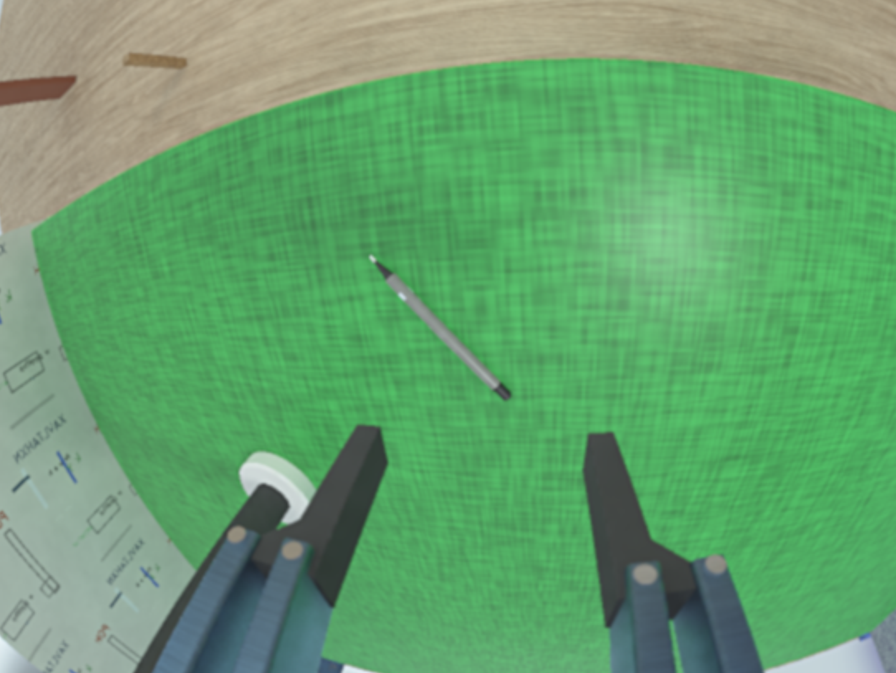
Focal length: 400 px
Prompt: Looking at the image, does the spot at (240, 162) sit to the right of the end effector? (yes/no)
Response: no

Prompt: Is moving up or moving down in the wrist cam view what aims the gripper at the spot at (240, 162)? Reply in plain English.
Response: In the camera picture, the vertical way to aim at the spot at (240, 162) is up.

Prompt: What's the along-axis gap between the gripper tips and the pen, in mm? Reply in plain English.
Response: In the pointing direction, the distance still to close between the jaws and the pen is 139 mm.

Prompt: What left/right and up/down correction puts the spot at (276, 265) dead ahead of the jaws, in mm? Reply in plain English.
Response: The sideways and vertical offset from the gripper's axis to the spot at (276, 265) is 163 mm left and 14 mm up.

